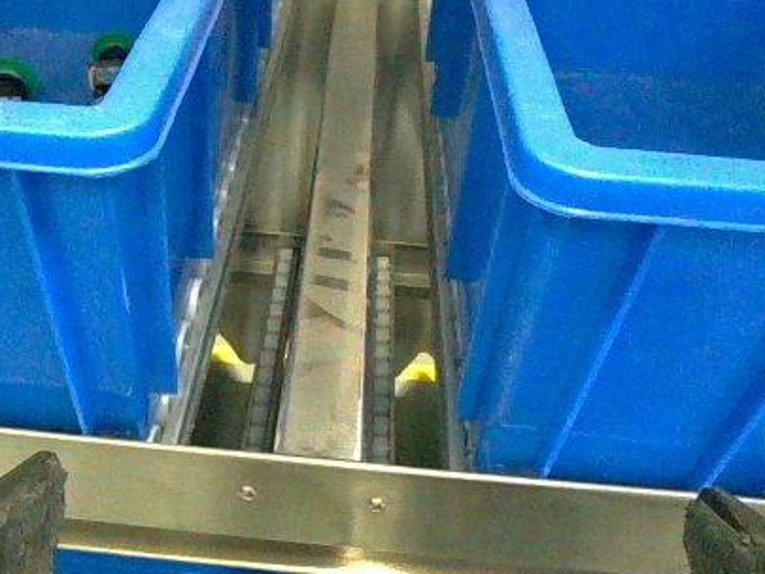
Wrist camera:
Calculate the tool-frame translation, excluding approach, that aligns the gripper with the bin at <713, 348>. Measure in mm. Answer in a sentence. Move 132 millimeters right and 66 millimeters down.
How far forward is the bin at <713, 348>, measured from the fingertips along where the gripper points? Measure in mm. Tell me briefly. 140 millimeters ahead.
